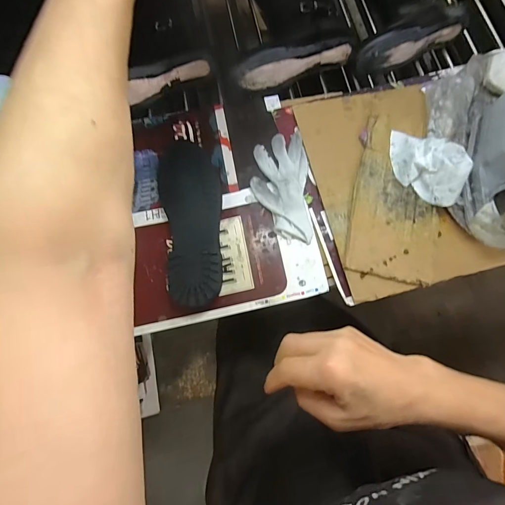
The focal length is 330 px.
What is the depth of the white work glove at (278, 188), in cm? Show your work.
Opposite edges: (297, 130), (306, 244)
True size ≈ 16.6 cm
Size in pixels = sqrt((306 - 297)^2 + (244 - 130)^2) = 114 px
Depth = focal length * true size / size in pixels = 330 * 16.6 / 114 = 48.1 cm
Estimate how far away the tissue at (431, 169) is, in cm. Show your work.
Opposite edges: (391, 165), (472, 165)
True size ≈ 11.6 cm
Size in pixels = 472 - 391 = 81 px
Depth = focal length * true size / size in pixels = 330 * 11.6 / 81 = 47.3 cm
